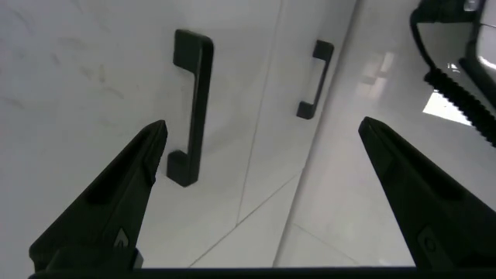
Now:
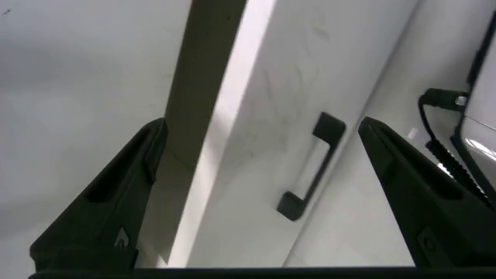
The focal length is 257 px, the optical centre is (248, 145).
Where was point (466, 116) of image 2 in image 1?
[482, 25]
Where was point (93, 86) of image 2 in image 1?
out of view
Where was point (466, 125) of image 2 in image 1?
[483, 37]
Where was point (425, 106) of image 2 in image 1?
[419, 25]
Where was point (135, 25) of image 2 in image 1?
out of view
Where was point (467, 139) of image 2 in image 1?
[484, 57]
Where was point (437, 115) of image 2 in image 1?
[438, 32]
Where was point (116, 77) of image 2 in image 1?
out of view
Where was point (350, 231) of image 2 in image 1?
[348, 192]
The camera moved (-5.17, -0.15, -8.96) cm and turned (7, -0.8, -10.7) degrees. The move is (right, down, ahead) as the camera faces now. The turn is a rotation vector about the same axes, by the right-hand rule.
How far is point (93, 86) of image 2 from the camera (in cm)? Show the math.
Match in image 1: out of view, so can't triangulate
Estimated depth ≈ 12.1 cm
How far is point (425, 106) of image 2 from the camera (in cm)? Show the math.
Match in image 1: (419, 25)
Lens distortion: small
Corrected for the turn = (419, 25) rotated by (-7, 0.8, 10.7) degrees = (433, 93)
Parallax in y = 93 - 106 = -13 px
Pixels from centre = 93 - 145 = -52 px
Depth = (focal length × move down - pixels from centre × move ahead) / parallax = (257 × (-0.15) - (-52) × (-8.96)) / (-13) = (-38.55 - 465.92) / (-13) = -504.47 / (-13) = 38.8 cm
